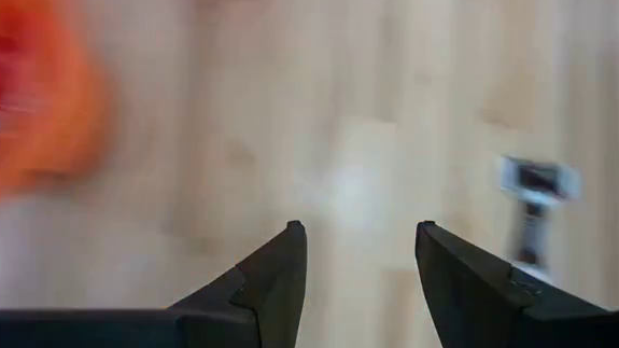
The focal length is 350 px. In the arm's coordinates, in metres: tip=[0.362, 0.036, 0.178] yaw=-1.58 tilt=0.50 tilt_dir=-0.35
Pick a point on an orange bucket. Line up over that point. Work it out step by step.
Orange bucket: pixel (30, 111)
Going straight down, the gripper lands at: (305, 225)
Offset right in the image ≈ -0.180 m
Offset up in the image ≈ 0.072 m
Image right, in the arm's axes = (cos(yaw), sin(yaw)) = (cos(-1.58), sin(-1.58)) = (-0.009, -1.000)
Image up, in the arm's axes = (-sin(yaw), cos(yaw)) = (1.000, -0.009)
Move = offset right × image right + offset up × image up = -0.180 × (-0.009, -1.000) + 0.072 × (1.000, -0.009) = (0.074, 0.179) m
Target = tip + move = (0.362, 0.036) + (0.074, 0.179) = (0.436, 0.215) m
Distance to move = √(0.074² + 0.179²) = 0.194 m
Lined up before the move (within 0.02 m)? 0.194 ≥ 0.02, so no
